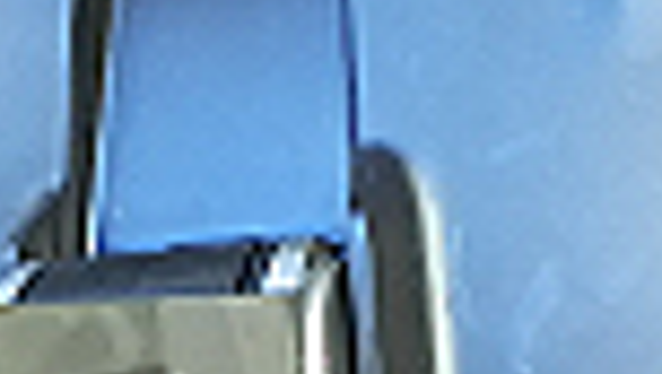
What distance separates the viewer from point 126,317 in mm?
225

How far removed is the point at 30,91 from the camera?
1.628ft

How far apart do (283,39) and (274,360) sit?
0.828ft

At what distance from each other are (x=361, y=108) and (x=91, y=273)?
0.173 meters

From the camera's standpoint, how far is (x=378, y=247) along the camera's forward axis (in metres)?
0.394

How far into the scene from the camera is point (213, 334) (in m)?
0.272

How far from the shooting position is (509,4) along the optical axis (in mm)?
427

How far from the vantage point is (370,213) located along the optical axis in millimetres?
396

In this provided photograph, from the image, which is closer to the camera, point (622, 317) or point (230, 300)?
point (230, 300)

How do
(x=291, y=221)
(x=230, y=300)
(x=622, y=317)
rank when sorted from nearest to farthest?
(x=230, y=300), (x=622, y=317), (x=291, y=221)

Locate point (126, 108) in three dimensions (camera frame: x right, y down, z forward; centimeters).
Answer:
(-14.0, -5.3, 50.7)

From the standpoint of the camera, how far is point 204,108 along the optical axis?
49.2 cm

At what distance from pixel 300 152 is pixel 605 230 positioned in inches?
6.93

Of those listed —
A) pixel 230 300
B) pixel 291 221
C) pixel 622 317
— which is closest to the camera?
pixel 230 300

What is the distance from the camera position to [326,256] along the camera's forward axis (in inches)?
14.22

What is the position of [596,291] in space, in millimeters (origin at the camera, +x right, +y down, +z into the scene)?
(126, 51, 380)

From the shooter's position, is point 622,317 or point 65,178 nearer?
point 622,317

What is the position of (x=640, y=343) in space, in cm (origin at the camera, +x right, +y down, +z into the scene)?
(14.3, 7.4, 37.0)

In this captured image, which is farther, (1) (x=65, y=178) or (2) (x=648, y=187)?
(1) (x=65, y=178)

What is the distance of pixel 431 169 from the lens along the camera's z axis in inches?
16.26

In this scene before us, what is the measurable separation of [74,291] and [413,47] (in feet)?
0.741

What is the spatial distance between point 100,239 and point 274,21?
182 millimetres

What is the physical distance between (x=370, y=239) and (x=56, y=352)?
0.218m
